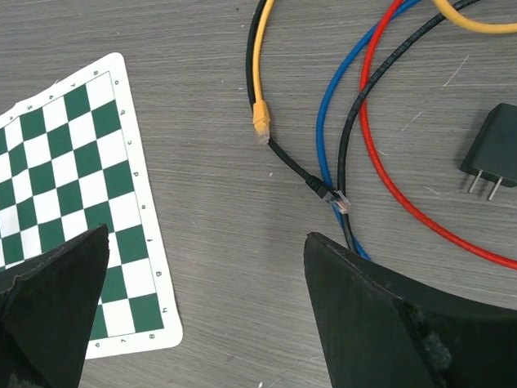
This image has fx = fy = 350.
Query: remaining fingertip advance to the yellow plug located at <261, 116>?
Result: 176 mm
Query: distance from fingertips to the black plug located at <516, 131>?
Result: 238 mm
Query: Which way is the yellow plug located at <261, 116>, left or right of the gripper jaws?
Result: right
